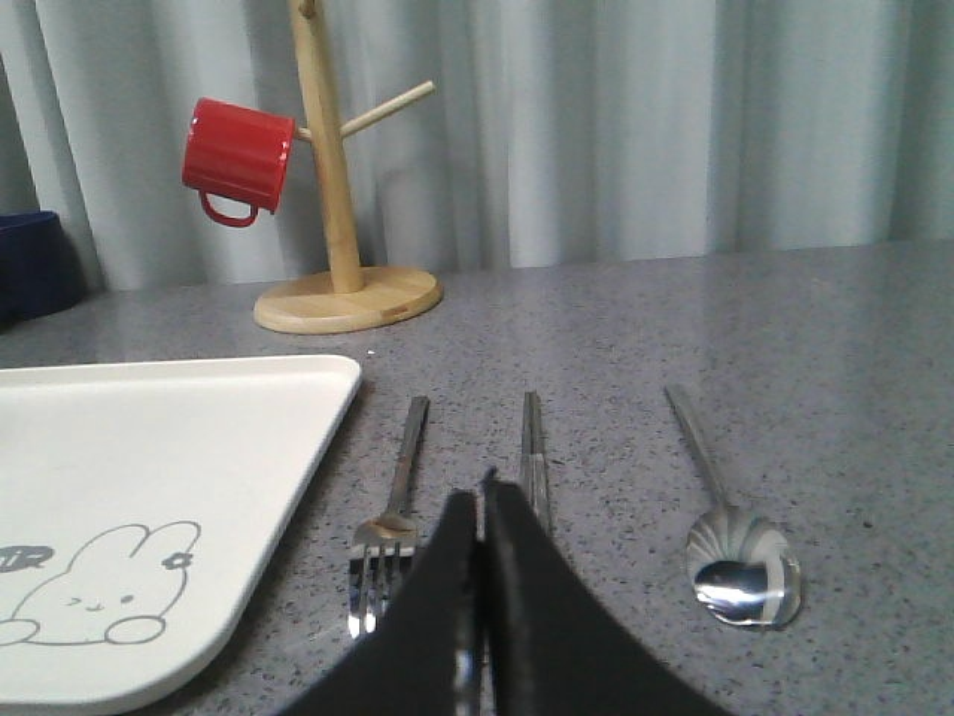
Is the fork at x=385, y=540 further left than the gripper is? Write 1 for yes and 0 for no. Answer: 1
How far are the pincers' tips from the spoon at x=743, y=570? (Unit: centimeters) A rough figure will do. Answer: About 17 centimeters straight-line.
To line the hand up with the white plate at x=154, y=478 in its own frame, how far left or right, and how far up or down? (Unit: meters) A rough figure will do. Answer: The alignment correction needed for the white plate at x=154, y=478 in the gripper frame is 0.16 meters to the left and 0.12 meters down.
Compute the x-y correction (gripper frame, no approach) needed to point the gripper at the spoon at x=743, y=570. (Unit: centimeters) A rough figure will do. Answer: Aligning the claw with the spoon at x=743, y=570 in the gripper's own frame takes 9 centimeters to the right and 9 centimeters down.
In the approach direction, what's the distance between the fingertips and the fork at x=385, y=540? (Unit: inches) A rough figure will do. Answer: Estimated 5 inches.
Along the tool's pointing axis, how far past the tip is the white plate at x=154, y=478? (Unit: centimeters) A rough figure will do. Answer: 21 centimeters ahead.
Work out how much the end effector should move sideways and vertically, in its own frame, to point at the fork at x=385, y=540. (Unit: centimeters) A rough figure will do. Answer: The alignment correction needed for the fork at x=385, y=540 in the gripper's frame is 4 centimeters to the left and 9 centimeters down.
